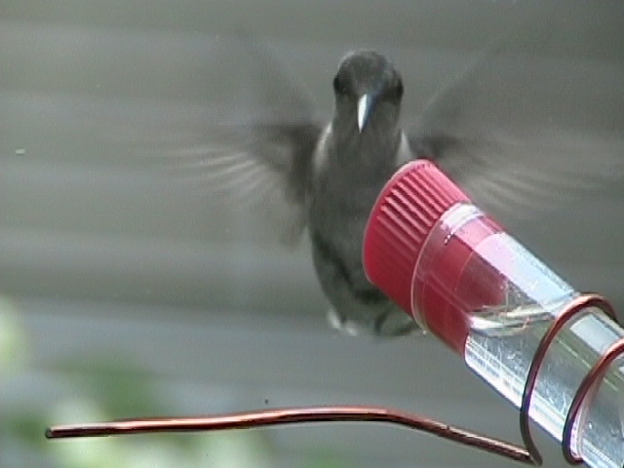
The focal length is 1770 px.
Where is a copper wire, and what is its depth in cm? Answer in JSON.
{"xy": [295, 417], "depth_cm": 32.4}
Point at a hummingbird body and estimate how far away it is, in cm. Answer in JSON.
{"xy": [355, 191], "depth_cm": 39.6}
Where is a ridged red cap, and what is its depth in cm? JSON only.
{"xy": [405, 226], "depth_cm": 31.7}
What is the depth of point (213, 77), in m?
0.525
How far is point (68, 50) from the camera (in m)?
0.534
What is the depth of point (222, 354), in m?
0.542
